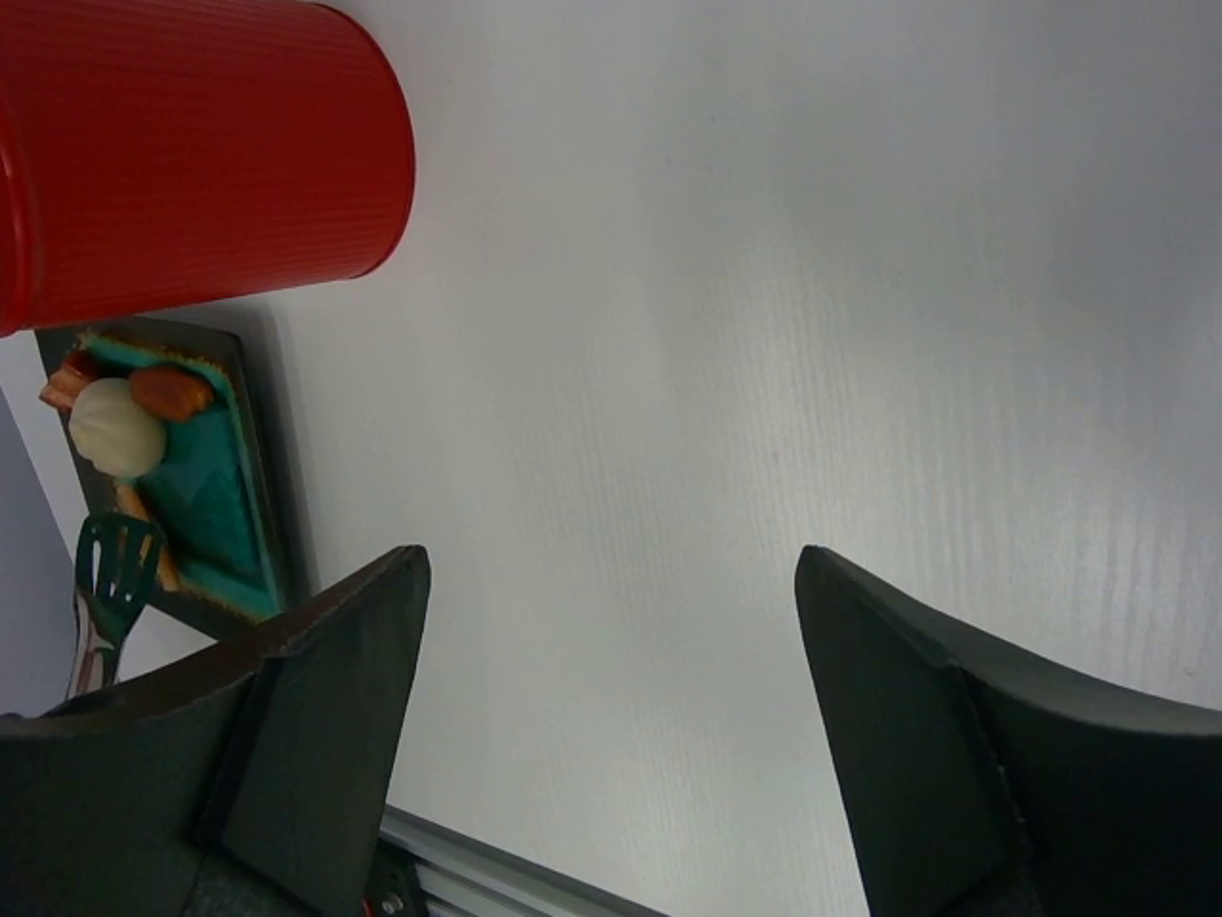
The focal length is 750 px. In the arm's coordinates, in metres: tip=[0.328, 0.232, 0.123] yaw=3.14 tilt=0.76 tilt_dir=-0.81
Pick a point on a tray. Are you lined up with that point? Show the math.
Tray: at (205, 495)
Going straight down, the gripper lands at: (806, 427)
Gap right in the picture: about -0.353 m
Gap up in the picture: about -0.094 m
Picture right, in the arm's axes = (cos(yaw), sin(yaw)) = (cos(3.14), sin(3.14)) = (-1.000, 0.002)
Picture up, in the arm's axes = (-sin(yaw), cos(yaw)) = (-0.002, -1.000)
Move = gap right * picture right + gap up * picture up = -0.353 * (-1.000, 0.002) + (-0.094) * (-0.002, -1.000) = (0.353, 0.093) m
Target = tip + move = (0.328, 0.232) + (0.353, 0.093) = (0.681, 0.325) m
Distance to move = sqrt(0.353^2 + 0.093^2) = 0.365 m
Lined up (within 0.02 m)? 0.365 >= 0.02, so no
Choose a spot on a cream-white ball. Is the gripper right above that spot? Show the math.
Cream-white ball: at (117, 434)
Going straight down, the gripper lands at: (806, 427)
Gap right in the picture: about -0.383 m
Gap up in the picture: about -0.054 m
Picture right, in the arm's axes = (cos(yaw), sin(yaw)) = (cos(3.14), sin(3.14)) = (-1.000, 0.002)
Picture up, in the arm's axes = (-sin(yaw), cos(yaw)) = (-0.002, -1.000)
Move = gap right * picture right + gap up * picture up = -0.383 * (-1.000, 0.002) + (-0.054) * (-0.002, -1.000) = (0.383, 0.053) m
Target = tip + move = (0.328, 0.232) + (0.383, 0.053) = (0.711, 0.285) m
Distance to move = sqrt(0.383^2 + 0.053^2) = 0.387 m
Lined up (within 0.02 m)? 0.387 >= 0.02, so no
